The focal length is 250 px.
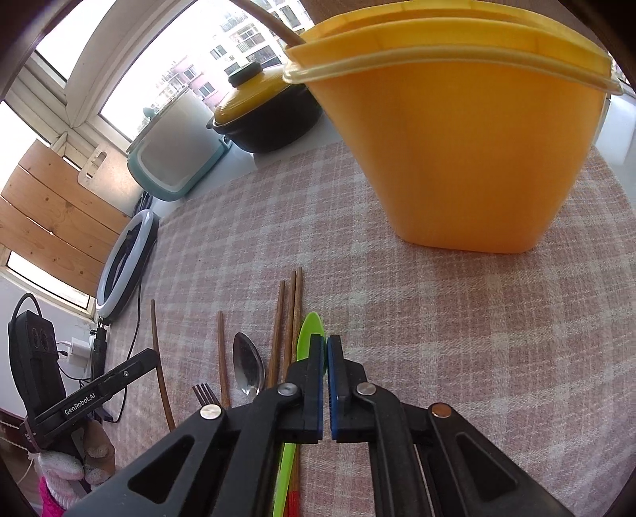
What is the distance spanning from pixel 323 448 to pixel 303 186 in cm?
23.2

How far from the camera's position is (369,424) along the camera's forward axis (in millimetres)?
66

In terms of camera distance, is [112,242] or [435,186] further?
[112,242]

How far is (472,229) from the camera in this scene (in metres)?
0.117

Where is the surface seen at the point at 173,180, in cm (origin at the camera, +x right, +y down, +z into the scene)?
(-25.2, -16.5, 34.0)

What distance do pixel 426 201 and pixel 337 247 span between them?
92 millimetres

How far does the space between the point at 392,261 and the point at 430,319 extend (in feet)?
0.161

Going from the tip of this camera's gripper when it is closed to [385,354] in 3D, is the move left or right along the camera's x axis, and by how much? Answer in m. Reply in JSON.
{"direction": "right", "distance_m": 0.040}

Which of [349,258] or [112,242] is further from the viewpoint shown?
[112,242]

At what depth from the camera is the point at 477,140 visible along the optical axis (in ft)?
0.202

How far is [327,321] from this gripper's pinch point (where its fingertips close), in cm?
4.2

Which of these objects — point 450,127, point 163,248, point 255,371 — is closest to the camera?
point 450,127

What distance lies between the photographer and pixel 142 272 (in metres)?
0.347

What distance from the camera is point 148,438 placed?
0.204 metres

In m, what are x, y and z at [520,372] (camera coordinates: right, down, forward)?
(0.119, 0.056, 0.100)

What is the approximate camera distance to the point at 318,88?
66mm

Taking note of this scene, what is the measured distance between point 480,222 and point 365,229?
0.309 ft

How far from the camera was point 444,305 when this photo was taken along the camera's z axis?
0.139m

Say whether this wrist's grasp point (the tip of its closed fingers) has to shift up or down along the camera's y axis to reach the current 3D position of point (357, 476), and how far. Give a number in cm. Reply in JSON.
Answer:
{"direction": "down", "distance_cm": 9.0}

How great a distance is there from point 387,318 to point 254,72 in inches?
12.79

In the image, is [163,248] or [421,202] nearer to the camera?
[421,202]

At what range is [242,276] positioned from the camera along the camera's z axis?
225 mm

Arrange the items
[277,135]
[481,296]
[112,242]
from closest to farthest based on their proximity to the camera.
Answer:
[481,296] → [277,135] → [112,242]

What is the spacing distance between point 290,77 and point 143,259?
1.346ft

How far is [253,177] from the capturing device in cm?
29.1

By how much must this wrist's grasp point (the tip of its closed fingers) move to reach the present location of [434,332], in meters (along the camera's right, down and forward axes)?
(0.069, -0.002, 0.007)

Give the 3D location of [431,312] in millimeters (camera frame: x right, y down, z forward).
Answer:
(69, 22, 141)
